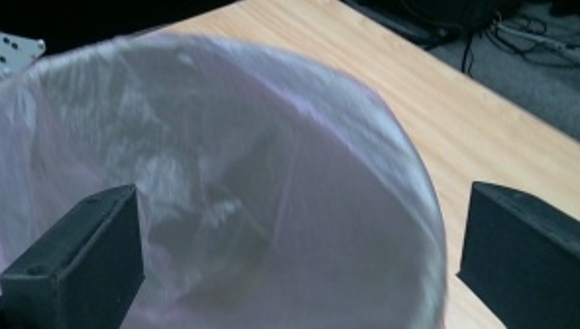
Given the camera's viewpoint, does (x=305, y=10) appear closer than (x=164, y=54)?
No

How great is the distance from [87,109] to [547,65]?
195.4 centimetres

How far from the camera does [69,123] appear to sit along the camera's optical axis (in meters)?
0.22

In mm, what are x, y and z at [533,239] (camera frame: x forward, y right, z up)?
(77, 43, -13)

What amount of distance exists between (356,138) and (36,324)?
15.0 cm

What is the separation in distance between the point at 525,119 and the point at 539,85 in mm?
1373

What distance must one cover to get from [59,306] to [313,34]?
1.929 ft

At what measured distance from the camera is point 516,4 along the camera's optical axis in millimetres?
1977

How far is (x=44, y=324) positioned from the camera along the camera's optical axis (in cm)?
6.0

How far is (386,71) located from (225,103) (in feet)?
1.24

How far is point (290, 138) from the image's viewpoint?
213 millimetres

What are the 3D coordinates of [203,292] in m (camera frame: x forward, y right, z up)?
(0.245, -0.051, -0.075)

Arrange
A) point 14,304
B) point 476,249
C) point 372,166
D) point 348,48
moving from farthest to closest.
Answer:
point 348,48 → point 372,166 → point 476,249 → point 14,304

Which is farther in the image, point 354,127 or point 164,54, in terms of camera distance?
point 164,54

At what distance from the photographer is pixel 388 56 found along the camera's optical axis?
0.58 meters

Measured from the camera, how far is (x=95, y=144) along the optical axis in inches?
8.86

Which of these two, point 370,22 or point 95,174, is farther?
point 370,22

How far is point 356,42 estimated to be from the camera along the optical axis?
601 mm

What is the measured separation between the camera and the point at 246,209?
23.9 centimetres

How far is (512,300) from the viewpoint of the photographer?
0.08 meters

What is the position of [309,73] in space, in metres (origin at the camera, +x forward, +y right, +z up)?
(0.211, 0.009, 0.044)

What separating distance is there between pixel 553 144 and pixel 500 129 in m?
0.06

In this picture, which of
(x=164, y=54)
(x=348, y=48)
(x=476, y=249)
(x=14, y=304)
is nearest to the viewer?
(x=14, y=304)
